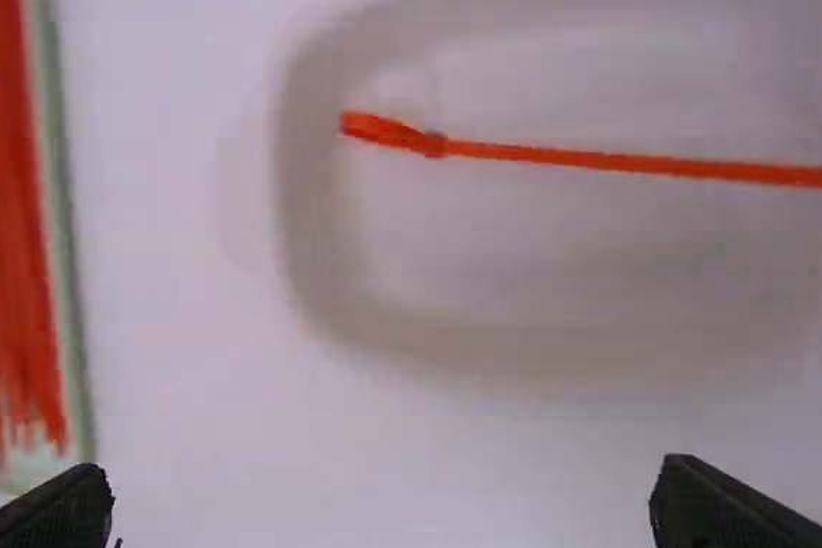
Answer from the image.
Q1. hand lined up w/ the bowl at pixel (524,279) to within 4 centimetres?
A1. no

Q2. Moving forward 23 centimetres along where it's aimed, does the hand stay short of the bowl at pixel (524,279)?
A2. no

